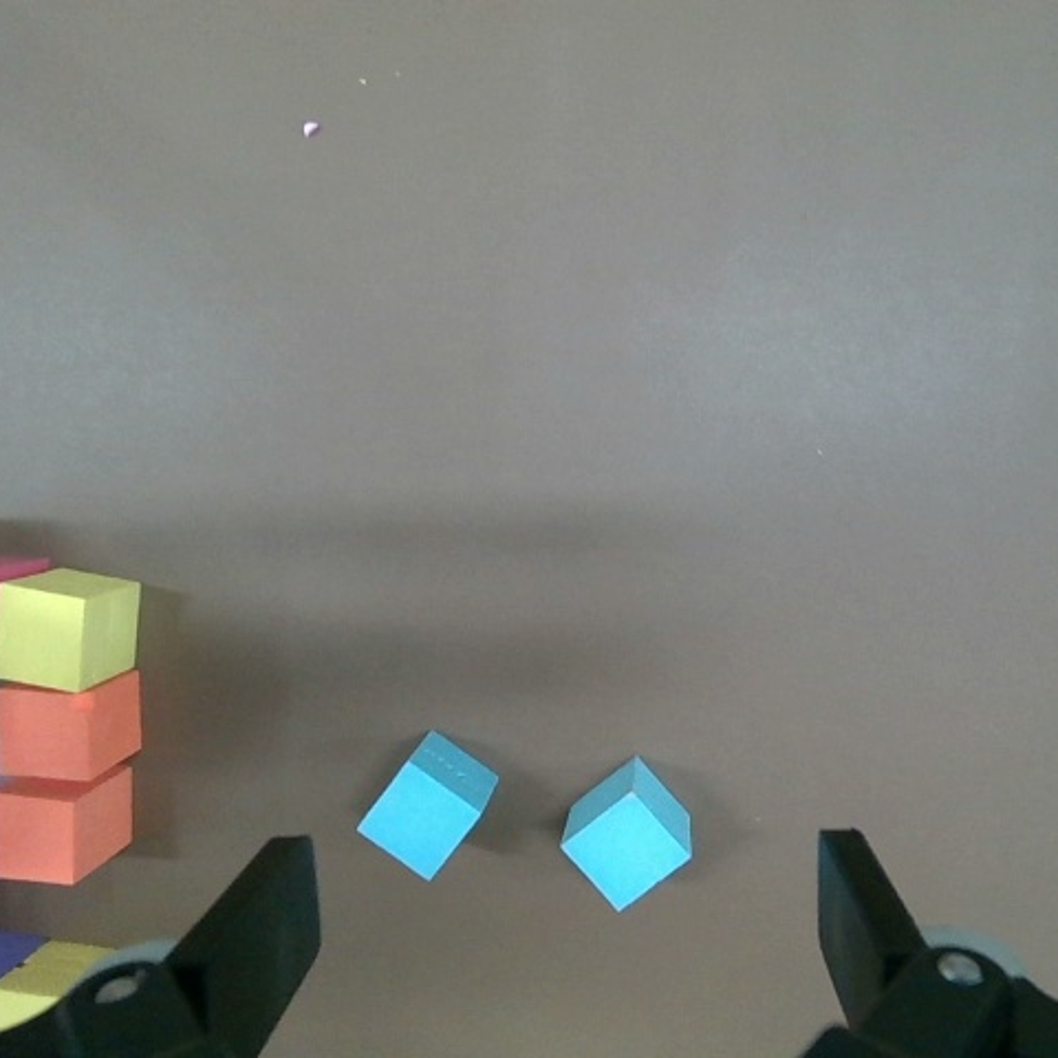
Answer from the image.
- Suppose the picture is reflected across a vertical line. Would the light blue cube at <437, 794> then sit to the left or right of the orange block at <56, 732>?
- left
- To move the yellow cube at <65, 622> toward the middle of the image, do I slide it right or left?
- right
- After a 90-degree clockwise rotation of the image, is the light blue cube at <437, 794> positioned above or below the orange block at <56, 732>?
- below
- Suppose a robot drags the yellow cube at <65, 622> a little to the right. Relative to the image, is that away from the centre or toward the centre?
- toward the centre
